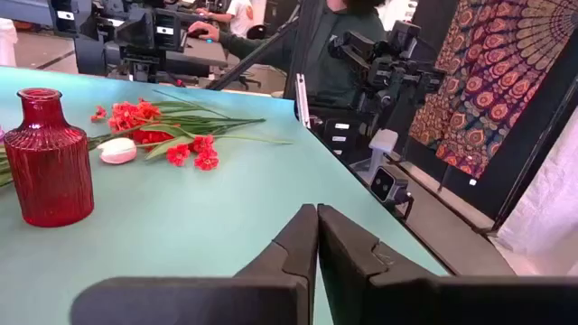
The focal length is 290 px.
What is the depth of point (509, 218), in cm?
194.7
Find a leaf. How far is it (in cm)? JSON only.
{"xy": [181, 140], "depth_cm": 46.5}
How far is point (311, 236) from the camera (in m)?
0.077
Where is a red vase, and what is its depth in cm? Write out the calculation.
Position in the image: (47, 143)
Edges: (40, 88), (54, 225)
Size in pixels = sqrt((54 - 40)**2 + (225 - 88)**2) = 138 px
True size ~ 13.0 cm
Depth = focal length * true size / size in pixels = 290 * 13.0 / 138 = 27.3 cm
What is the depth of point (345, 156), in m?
0.930
